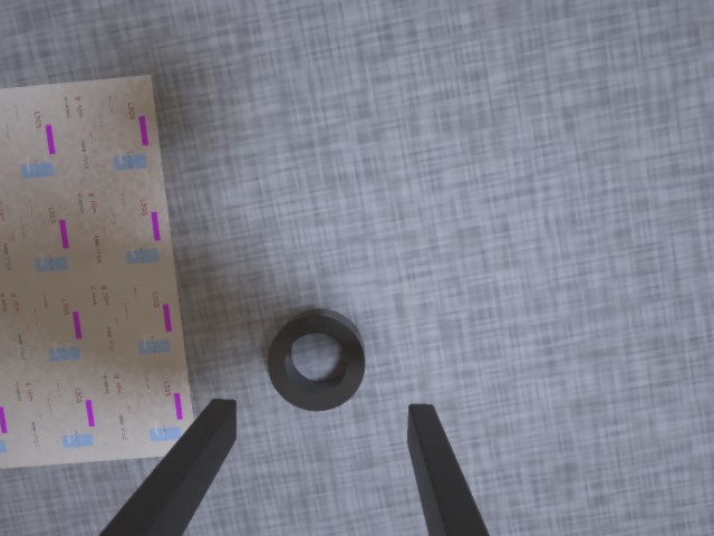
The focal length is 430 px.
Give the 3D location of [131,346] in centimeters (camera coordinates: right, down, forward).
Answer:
(-12.7, 4.4, 23.9)

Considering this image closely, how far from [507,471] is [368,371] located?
0.10 m

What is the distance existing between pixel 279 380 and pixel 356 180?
11.3 centimetres

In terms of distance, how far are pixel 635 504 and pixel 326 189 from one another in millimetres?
250

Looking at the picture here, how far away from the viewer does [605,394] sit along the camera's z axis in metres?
0.24

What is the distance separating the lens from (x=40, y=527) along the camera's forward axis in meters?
0.25

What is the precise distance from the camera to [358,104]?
8.89 inches

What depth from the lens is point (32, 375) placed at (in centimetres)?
24.2

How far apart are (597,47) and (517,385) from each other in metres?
0.18

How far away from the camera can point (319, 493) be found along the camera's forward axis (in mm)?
245

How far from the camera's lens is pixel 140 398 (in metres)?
0.24

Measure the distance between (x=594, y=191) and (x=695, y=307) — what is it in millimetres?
86

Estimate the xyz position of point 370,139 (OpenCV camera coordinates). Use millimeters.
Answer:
(7, -69, 227)

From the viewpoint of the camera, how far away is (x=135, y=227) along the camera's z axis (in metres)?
0.23

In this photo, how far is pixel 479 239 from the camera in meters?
0.23

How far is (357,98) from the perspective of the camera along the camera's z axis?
0.23 m

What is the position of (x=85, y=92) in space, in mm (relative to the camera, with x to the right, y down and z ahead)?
(-145, -94, 227)
